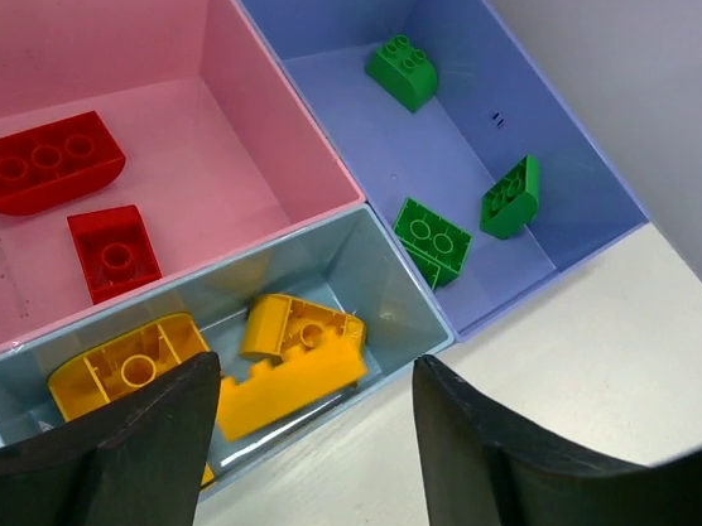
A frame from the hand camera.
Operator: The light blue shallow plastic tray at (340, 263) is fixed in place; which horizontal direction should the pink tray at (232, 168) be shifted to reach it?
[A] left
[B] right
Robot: B
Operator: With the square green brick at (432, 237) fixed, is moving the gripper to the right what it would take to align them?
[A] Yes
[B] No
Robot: A
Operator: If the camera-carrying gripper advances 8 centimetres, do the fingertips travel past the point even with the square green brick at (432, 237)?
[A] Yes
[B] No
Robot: B
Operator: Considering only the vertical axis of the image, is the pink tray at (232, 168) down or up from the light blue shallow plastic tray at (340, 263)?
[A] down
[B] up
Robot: B
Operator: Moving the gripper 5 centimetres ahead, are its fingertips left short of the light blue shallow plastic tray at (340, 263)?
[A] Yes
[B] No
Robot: A
